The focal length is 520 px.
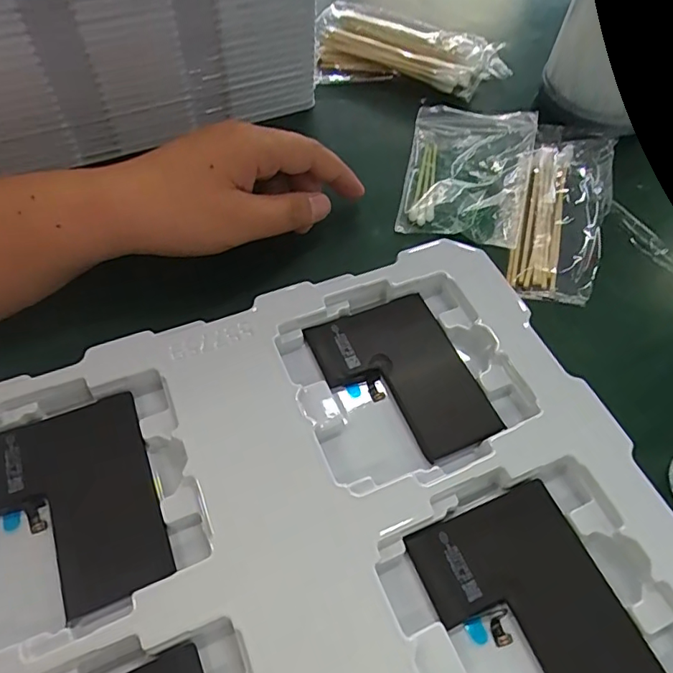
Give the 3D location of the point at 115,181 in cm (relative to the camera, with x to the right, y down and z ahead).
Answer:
(-10.3, -7.2, 24.1)

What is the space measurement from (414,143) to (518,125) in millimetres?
69

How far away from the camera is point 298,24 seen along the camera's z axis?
0.313m

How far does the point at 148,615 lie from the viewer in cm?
16.7

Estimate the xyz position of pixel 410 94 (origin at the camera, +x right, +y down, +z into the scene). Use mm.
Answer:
(54, -179, 382)

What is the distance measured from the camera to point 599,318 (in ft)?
0.891

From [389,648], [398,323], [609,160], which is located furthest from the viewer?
[609,160]

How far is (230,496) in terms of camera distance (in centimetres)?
19.0

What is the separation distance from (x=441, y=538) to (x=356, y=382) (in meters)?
0.072

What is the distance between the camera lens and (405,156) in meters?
0.339

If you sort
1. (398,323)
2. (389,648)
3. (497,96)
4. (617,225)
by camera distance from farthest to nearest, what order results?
(497,96) > (617,225) > (398,323) > (389,648)

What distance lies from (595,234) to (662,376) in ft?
0.287

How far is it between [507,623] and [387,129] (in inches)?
11.91

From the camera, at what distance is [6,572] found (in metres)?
0.183

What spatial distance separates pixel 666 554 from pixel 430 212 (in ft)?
0.676

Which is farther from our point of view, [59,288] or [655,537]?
[59,288]

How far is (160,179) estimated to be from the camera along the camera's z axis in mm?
240

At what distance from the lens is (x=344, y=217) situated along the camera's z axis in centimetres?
29.9

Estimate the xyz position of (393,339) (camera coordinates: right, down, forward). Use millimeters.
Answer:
(26, 1, 237)

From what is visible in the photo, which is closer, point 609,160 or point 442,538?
point 442,538

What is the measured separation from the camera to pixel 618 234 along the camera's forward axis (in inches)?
11.51

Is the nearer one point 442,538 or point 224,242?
point 442,538

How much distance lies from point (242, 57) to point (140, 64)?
0.060 meters
